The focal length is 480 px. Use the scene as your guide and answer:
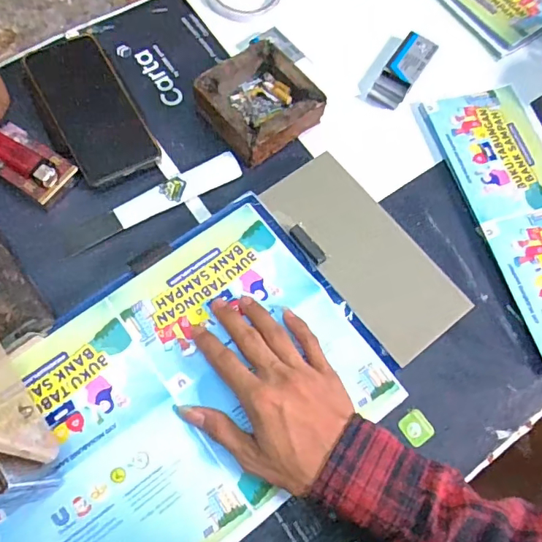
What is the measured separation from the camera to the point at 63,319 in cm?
39.8

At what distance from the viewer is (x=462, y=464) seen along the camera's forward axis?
40.7cm

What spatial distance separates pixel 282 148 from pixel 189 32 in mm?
188

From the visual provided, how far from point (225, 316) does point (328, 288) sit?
0.314 feet

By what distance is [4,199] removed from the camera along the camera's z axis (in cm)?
46.5

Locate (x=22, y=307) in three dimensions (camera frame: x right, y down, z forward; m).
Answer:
(-0.210, 0.031, 0.405)

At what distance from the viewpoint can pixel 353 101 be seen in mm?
529

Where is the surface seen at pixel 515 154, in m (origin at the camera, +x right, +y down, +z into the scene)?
(0.258, -0.123, 0.506)

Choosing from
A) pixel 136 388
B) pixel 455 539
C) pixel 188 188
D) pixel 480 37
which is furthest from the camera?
pixel 480 37

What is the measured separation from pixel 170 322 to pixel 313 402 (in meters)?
0.139

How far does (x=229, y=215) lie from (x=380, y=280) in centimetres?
15.3

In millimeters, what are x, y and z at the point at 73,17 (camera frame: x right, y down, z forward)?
(-226, -290, 548)

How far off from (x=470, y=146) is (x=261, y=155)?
22.2 centimetres

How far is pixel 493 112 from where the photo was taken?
20.58 inches

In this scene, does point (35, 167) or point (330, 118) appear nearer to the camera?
point (35, 167)

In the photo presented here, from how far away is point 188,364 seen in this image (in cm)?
38.6

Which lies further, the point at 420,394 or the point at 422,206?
the point at 422,206

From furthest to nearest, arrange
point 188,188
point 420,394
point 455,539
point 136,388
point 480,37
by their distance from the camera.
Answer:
1. point 480,37
2. point 188,188
3. point 420,394
4. point 136,388
5. point 455,539

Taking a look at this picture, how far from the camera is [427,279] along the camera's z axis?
17.40 inches

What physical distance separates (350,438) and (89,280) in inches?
10.33

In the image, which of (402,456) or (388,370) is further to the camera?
(388,370)

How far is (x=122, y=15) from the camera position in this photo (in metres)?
0.553

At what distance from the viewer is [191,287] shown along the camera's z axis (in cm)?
41.5
